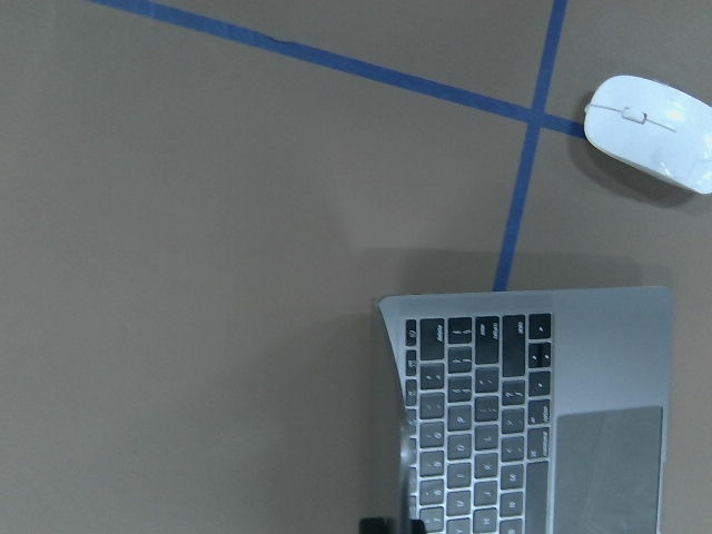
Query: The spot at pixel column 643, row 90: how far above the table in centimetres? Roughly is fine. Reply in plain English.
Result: Measured up from the table, the spot at pixel column 643, row 90 is at 2 centimetres.
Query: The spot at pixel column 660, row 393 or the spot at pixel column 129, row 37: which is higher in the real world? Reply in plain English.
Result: Of the spot at pixel column 660, row 393 and the spot at pixel column 129, row 37, the spot at pixel column 660, row 393 is higher.
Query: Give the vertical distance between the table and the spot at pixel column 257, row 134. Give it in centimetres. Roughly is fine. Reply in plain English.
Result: Measured up from the table, the spot at pixel column 257, row 134 is at 0 centimetres.
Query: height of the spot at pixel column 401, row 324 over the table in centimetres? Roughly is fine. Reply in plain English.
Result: The spot at pixel column 401, row 324 is 5 centimetres above the table.
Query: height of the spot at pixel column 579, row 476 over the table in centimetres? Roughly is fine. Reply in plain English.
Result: The spot at pixel column 579, row 476 is 4 centimetres above the table.
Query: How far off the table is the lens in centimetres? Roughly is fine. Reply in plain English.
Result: The lens's height over the table is 34 centimetres.
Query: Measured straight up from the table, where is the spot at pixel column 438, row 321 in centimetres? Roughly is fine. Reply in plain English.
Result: Relative to the table, the height of the spot at pixel column 438, row 321 is 5 centimetres.
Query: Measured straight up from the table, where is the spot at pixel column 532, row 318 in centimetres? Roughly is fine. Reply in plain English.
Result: The spot at pixel column 532, row 318 is 5 centimetres above the table.
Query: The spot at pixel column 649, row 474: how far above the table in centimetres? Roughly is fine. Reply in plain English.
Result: Relative to the table, the height of the spot at pixel column 649, row 474 is 3 centimetres.
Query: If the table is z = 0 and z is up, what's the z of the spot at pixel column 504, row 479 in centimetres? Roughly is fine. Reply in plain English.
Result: The spot at pixel column 504, row 479 is 5 centimetres above the table.
